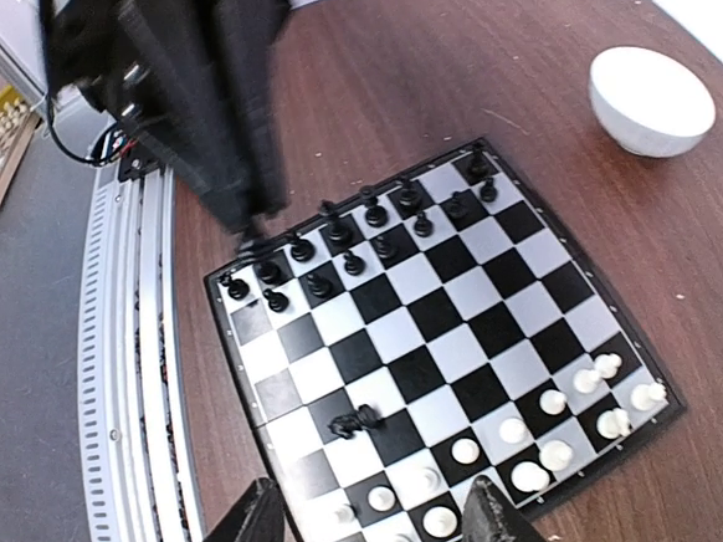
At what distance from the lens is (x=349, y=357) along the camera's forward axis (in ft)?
0.961

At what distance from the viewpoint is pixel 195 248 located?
38.9 centimetres

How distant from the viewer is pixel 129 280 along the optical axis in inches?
15.30

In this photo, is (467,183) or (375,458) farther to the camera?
(467,183)

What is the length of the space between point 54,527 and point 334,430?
321 millimetres

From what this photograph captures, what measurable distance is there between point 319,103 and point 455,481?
1.276 feet

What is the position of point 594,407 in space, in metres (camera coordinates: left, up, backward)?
(-0.154, -0.090, -0.240)

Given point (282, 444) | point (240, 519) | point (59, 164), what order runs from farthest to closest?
point (59, 164) → point (282, 444) → point (240, 519)

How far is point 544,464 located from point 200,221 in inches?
14.49

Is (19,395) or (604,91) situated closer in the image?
(604,91)

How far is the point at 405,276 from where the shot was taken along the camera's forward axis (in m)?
0.310

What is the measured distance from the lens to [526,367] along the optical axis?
0.863 feet

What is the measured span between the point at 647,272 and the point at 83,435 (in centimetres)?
52.0

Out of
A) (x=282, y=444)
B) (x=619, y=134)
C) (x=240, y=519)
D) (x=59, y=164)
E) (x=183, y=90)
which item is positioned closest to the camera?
(x=240, y=519)

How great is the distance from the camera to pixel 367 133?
0.404 meters

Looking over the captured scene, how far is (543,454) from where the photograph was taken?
0.232 metres

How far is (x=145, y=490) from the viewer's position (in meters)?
0.291

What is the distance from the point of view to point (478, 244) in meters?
0.309

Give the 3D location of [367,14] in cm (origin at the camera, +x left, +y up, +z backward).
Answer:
(-0.7, 35.4, -50.9)

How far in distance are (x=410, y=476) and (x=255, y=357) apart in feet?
0.470

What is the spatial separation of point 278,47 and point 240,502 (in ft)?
1.862

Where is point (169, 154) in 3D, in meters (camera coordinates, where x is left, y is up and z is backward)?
(0.066, 0.040, -0.132)
